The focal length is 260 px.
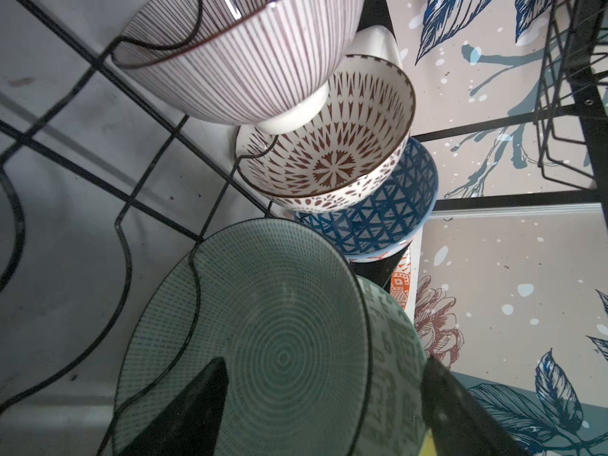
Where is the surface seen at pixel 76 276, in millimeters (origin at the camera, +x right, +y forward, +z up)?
(-100, 122, -20)

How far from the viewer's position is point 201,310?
14.7cm

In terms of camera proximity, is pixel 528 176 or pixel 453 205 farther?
pixel 528 176

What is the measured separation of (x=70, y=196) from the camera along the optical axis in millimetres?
121

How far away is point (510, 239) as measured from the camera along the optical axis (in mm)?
634

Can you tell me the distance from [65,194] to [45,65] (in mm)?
50

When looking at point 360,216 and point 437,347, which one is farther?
point 437,347

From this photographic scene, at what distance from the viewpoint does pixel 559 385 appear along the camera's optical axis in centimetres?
46.3

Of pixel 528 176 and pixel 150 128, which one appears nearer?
pixel 150 128

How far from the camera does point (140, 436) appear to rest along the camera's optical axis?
0.066 metres

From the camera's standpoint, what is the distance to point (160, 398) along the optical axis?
5.04 inches

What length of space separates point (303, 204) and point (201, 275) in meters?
0.067

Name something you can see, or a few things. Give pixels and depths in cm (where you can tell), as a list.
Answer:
- brown-patterned bowl [337, 158]: 19.9 cm
- striped bowl [238, 67]: 8.6 cm
- blue bowl [388, 213]: 19.0 cm
- grey-green bowl [269, 315]

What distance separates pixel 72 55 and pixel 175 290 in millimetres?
110

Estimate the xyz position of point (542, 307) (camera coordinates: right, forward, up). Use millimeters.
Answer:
(535, 532, -167)

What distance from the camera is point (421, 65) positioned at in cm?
48.5

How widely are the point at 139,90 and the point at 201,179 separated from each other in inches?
2.07

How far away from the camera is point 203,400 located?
0.080m
